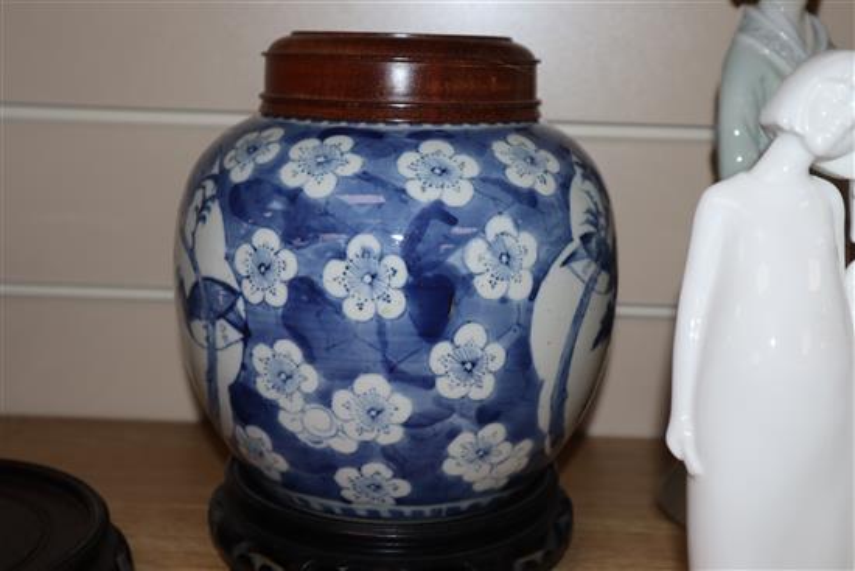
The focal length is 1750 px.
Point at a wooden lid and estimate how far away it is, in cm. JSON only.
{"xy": [398, 78], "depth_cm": 79.5}
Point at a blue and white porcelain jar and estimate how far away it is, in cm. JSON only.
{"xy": [395, 296], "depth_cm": 76.6}
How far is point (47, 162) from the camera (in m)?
1.032
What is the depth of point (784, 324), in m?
0.723
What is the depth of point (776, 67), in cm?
85.6
